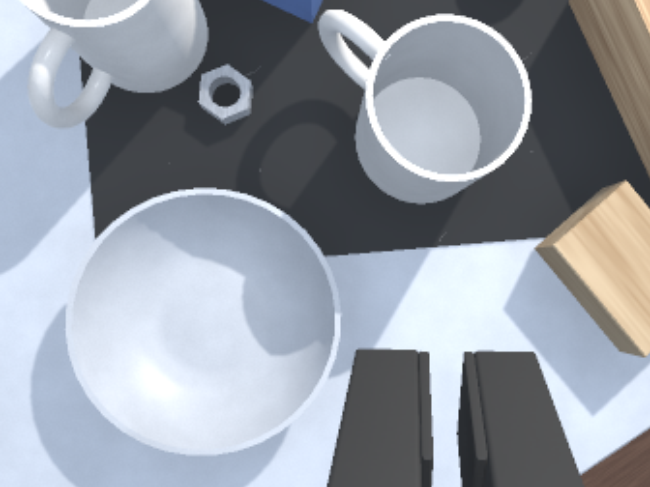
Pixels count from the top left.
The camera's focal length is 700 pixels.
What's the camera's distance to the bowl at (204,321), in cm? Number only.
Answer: 38.7
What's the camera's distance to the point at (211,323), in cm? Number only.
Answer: 38.7
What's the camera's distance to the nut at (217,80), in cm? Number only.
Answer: 38.8
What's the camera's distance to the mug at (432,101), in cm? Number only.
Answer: 39.4
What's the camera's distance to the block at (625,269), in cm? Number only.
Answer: 36.0
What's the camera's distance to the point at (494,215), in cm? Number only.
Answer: 39.5
